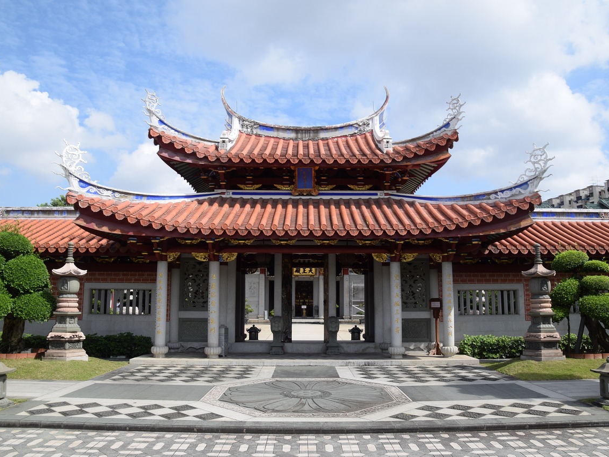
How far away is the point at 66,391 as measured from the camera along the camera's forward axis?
30.0ft

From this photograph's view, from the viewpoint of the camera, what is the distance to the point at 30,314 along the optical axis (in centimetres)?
1169

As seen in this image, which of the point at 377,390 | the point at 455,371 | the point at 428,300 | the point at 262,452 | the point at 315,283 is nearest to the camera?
the point at 262,452

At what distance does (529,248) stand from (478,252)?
58.1 inches

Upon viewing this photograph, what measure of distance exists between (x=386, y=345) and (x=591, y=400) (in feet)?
20.4

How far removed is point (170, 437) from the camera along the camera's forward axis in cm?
665

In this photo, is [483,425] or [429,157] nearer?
[483,425]

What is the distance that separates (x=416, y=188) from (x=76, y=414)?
44.5 feet

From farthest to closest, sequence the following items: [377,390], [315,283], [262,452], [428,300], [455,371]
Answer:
[315,283] > [428,300] > [455,371] > [377,390] > [262,452]

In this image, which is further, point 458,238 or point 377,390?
point 458,238

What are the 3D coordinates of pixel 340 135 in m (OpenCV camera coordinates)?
(1.24, -3.16, 16.56)

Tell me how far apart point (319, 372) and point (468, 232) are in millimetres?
5027

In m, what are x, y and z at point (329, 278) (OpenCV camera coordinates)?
(0.72, 1.44, 13.99)

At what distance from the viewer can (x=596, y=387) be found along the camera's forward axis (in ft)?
30.8

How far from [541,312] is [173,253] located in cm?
950

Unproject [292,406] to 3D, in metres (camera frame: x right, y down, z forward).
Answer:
(-0.20, 2.94, 8.09)

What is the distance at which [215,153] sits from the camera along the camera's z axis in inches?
546

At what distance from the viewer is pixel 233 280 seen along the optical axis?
14160mm

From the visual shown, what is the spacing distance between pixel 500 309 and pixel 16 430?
1263 cm

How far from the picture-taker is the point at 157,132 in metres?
13.9

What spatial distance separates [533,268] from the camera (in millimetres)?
12281

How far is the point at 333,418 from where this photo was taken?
736 cm

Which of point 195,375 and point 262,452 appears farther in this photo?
point 195,375
